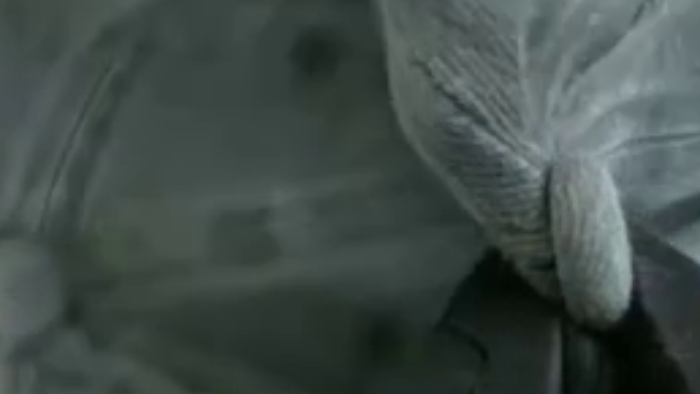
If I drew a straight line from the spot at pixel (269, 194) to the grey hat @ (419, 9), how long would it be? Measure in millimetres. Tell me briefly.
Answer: Measured point to point, the spot at pixel (269, 194) and the grey hat @ (419, 9) are 43mm apart.
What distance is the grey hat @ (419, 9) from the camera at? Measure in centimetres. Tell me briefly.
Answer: The camera is separated from the grey hat @ (419, 9) by 9.6cm.
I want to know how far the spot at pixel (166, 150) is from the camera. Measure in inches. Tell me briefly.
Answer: Measured from the camera, the spot at pixel (166, 150) is 5.3in away.
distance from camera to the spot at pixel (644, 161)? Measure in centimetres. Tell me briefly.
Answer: Seen from the camera, the spot at pixel (644, 161) lies at a depth of 10.7cm.
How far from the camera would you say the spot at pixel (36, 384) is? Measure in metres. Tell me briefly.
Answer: The spot at pixel (36, 384) lies at roughly 0.146m from the camera.
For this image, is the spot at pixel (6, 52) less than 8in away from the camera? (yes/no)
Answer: Yes.
